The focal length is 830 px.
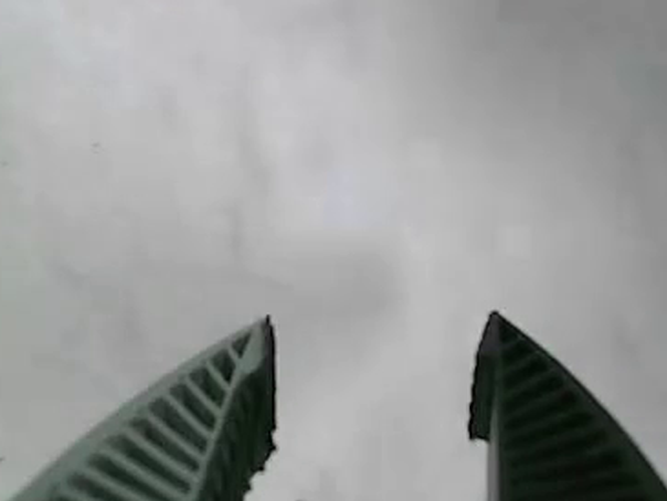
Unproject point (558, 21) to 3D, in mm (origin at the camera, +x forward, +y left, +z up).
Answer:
(126, -34, 35)

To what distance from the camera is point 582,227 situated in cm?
13.2

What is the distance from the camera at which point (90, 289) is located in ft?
0.458

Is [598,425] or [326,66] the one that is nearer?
[598,425]

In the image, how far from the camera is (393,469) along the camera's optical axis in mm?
143

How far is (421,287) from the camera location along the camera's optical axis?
5.36 inches

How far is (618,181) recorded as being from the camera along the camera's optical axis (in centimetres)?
13.1

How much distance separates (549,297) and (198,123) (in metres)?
0.063

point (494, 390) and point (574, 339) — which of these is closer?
point (494, 390)

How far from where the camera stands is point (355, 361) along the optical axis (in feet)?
0.457

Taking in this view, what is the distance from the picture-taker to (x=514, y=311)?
0.446 ft

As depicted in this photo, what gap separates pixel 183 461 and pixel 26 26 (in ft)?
0.247

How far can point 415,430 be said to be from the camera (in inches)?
5.57

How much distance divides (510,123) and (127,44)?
2.45 inches

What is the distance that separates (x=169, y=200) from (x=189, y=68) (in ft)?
0.071

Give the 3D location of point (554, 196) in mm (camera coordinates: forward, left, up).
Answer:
(132, -35, 9)

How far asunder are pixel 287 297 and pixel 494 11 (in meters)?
0.056

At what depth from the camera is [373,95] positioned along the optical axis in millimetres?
130

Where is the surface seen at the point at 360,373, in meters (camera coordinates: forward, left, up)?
(0.140, -0.004, -0.020)

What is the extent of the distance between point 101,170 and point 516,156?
2.64 inches

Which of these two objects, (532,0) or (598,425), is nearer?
(598,425)
